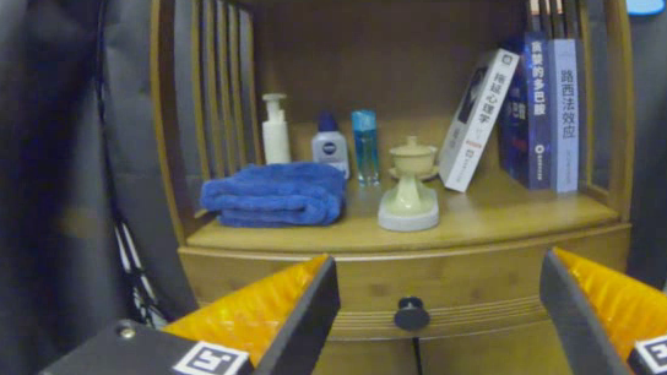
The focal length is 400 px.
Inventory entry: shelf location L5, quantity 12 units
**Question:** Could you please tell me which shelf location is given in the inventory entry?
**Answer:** Shelf location L5

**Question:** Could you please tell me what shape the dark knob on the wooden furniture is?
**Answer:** The dark knob is round.

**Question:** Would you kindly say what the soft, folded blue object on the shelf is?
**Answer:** It is a towel.

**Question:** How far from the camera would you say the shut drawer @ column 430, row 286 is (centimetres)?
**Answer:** Roughly 44.1cm

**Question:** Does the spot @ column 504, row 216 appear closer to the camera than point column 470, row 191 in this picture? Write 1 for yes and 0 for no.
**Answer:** 1

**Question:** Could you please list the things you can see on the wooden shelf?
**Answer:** The shelf holds a folded blue towel, some bottles, a pale lidded cup, a pale stand and several books.

